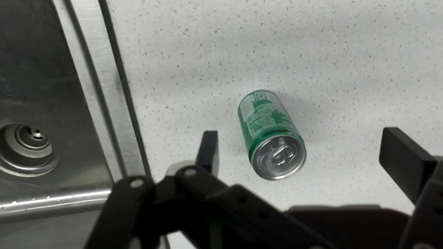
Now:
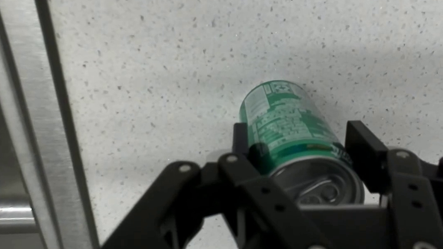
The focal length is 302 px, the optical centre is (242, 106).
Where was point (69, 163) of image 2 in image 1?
[138, 156]
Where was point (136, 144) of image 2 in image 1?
[178, 139]
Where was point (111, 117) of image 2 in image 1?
[162, 125]
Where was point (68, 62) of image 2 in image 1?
[135, 96]
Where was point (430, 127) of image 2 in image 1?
[361, 107]
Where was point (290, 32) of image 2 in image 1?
[266, 62]
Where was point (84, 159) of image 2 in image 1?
[146, 152]
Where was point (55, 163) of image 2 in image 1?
[130, 157]
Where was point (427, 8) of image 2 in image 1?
[347, 39]
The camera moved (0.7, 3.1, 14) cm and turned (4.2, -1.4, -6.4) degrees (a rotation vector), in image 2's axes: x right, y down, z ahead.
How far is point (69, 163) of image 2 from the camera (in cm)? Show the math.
Same point in image 1: (138, 156)
Lens distortion: small
With the camera's turn undone = (138, 156) rotated by (-4.2, 1.4, 6.4) degrees = (139, 167)
Parallax in x = 139 - 69 = 70 px
Pixels from centre = 139 - 242 = -103 px
Depth = (focal length × move right - pixels from centre × move ahead) / parallax = (302 × 0.7 - (-103) × 14) / 70 = (211.4 - (-1442)) / 70 = 1653.4 / 70 = 23.6 cm
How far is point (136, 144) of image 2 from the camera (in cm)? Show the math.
Same point in image 1: (178, 139)
Lens distortion: small
With the camera's turn undone = (178, 139) rotated by (-4.2, 1.4, 6.4) degrees = (181, 154)
Parallax in x = 181 - 136 = 45 px
Pixels from centre = 181 - 242 = -61 px
Depth = (focal length × move right - pixels from centre × move ahead) / parallax = (302 × 0.7 - (-61) × 14) / 45 = (211.4 - (-854)) / 45 = 1065.4 / 45 = 23.7 cm
